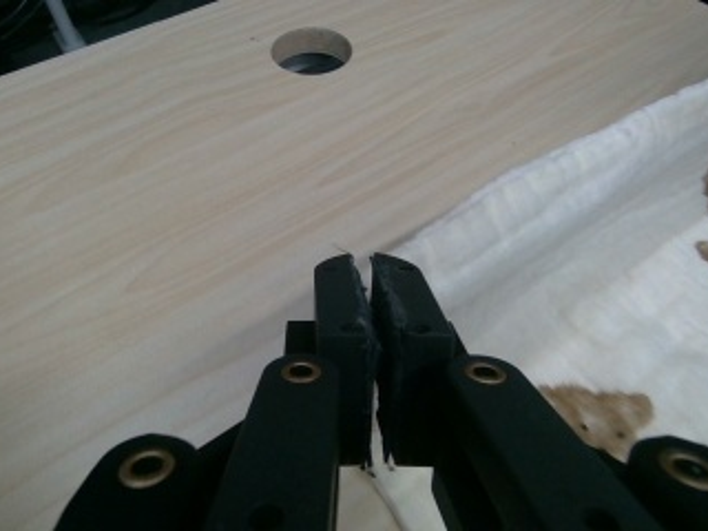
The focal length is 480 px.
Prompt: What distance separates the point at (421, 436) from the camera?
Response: approximately 82 mm

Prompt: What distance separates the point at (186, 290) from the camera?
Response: approximately 199 mm

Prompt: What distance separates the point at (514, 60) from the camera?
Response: approximately 299 mm

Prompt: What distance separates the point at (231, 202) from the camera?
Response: approximately 225 mm

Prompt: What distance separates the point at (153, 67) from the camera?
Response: approximately 277 mm

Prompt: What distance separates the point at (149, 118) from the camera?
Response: approximately 253 mm

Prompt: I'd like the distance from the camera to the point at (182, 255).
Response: approximately 208 mm

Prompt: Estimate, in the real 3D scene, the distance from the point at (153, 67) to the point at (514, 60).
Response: approximately 217 mm

